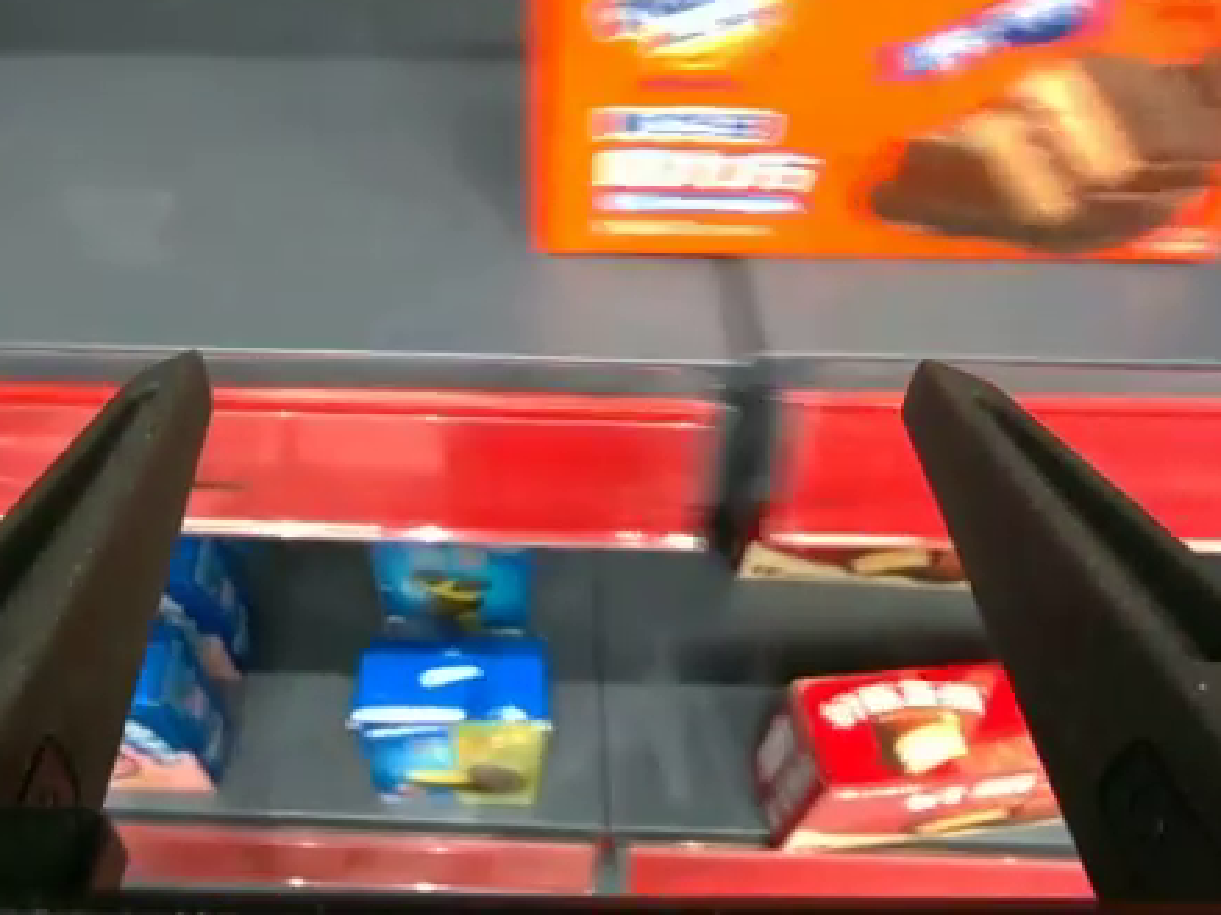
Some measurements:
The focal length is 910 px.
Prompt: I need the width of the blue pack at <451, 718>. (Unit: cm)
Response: 10.3 centimetres

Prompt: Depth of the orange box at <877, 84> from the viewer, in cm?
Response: 20.2 centimetres

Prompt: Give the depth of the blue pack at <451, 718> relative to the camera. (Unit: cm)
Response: 47.0 centimetres

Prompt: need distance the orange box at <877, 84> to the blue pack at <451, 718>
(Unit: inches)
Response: 14.6 inches

